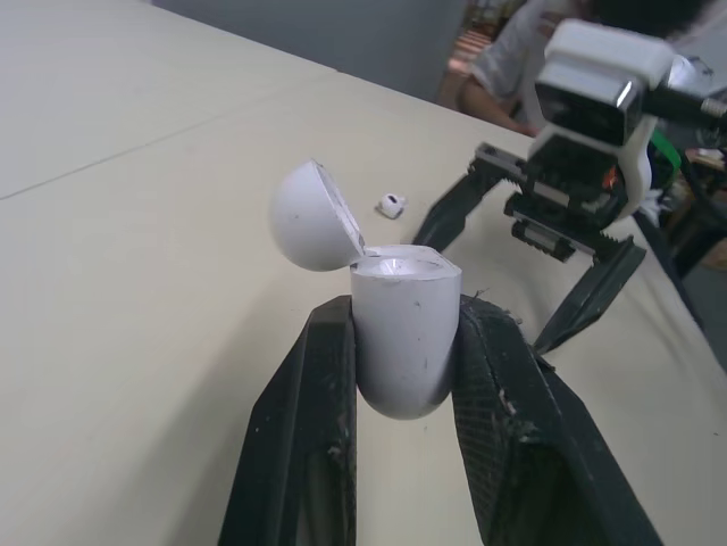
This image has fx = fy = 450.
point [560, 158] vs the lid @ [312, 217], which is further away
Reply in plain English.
It's point [560, 158].
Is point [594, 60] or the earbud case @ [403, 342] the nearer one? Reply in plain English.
The earbud case @ [403, 342] is the nearer one.
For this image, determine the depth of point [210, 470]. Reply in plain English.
Its depth is about 15.2 centimetres.
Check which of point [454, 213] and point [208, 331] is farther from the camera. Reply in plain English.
Point [454, 213] is the more distant one.
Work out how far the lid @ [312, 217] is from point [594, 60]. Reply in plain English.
I'd say 15.0 centimetres.
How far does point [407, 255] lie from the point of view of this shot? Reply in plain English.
I'd estimate 8.4 centimetres.
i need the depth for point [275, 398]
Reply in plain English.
I'd say 6.6 centimetres.
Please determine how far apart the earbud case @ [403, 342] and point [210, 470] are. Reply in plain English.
Around 11.1 centimetres, point to point.
